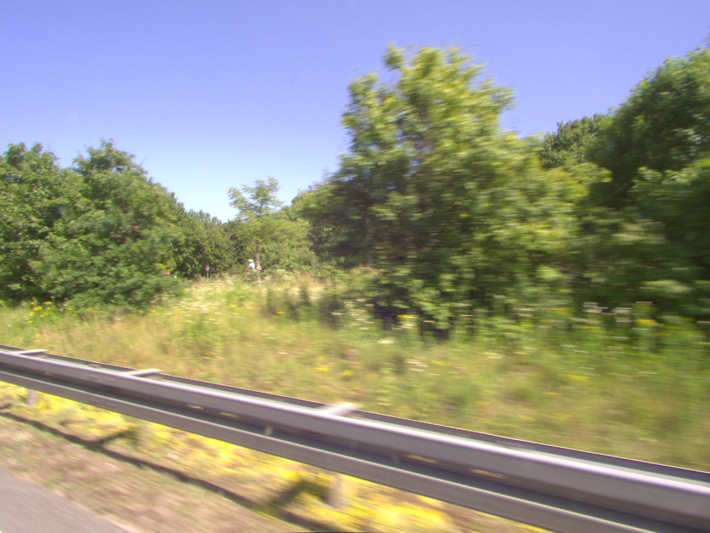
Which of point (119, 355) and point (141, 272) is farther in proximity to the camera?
point (141, 272)

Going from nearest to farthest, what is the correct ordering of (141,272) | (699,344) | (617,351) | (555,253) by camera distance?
(699,344) < (617,351) < (555,253) < (141,272)

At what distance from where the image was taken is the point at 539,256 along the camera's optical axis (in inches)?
292

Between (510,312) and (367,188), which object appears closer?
(510,312)

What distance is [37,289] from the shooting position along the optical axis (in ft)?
39.3

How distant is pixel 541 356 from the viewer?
557cm

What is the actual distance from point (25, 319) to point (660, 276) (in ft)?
42.9

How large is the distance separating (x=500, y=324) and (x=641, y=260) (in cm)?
234

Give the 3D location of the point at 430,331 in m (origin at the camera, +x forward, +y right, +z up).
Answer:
(7.01, 1.20, -0.99)

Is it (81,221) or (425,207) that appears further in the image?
(81,221)

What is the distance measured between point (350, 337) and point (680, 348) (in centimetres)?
385

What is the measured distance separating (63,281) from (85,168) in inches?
129

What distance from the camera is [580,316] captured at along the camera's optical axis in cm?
598

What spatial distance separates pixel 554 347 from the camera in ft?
18.6

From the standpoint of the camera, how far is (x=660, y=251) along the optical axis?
17.4 ft

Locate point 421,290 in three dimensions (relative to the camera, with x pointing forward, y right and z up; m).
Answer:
(6.95, 1.05, -0.36)

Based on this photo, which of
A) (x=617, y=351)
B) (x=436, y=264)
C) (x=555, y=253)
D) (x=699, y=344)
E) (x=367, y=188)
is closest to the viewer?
(x=699, y=344)

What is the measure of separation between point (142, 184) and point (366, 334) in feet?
29.9

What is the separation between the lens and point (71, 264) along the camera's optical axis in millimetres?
10874

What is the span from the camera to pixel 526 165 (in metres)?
7.63

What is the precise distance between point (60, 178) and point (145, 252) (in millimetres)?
3981

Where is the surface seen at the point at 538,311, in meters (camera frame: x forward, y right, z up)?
(6.24, 2.57, -0.61)

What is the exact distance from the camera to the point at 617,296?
18.7 ft
